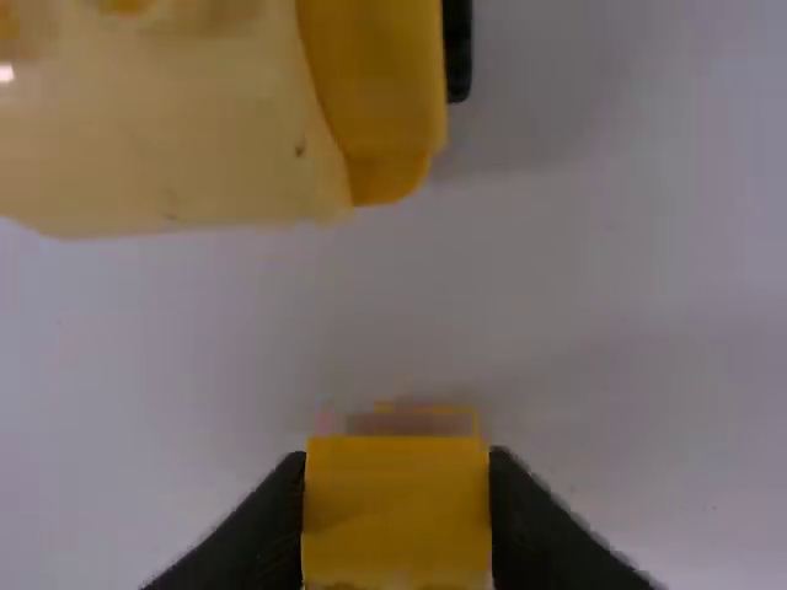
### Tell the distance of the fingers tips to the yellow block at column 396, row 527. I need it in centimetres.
1.6 cm.

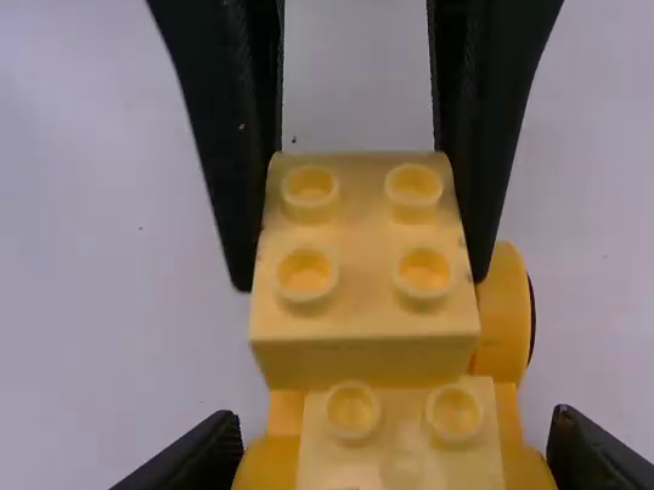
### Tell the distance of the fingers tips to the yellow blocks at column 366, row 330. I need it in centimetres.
3.9 cm.

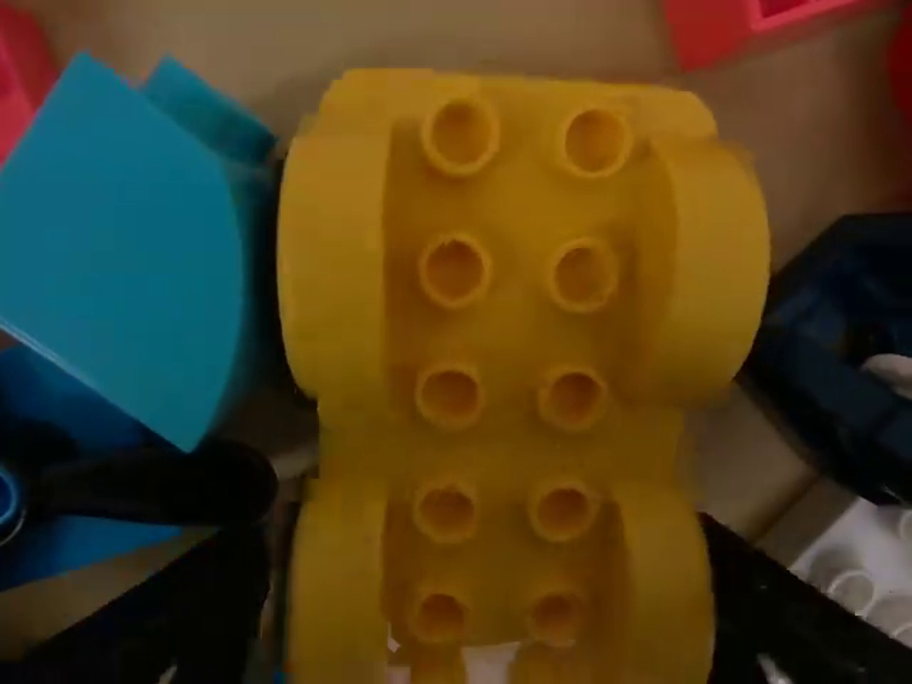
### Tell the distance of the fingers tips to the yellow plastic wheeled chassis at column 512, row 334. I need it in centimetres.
4.4 cm.

